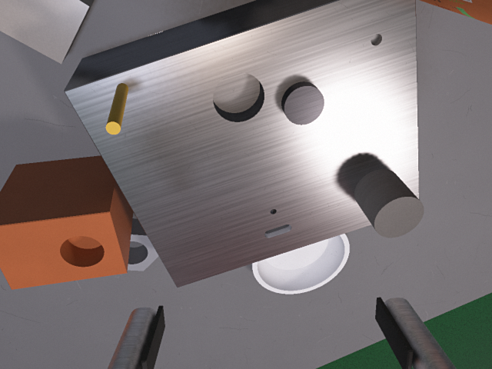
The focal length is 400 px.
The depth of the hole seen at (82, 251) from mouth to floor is 0.7 inches.
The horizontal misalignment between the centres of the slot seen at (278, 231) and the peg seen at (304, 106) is 3.8 inches.
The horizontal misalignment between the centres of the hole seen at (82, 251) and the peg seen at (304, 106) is 6.3 inches.
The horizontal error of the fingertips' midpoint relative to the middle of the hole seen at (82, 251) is 4.1 inches.
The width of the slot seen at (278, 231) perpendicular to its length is 0.3 inches.
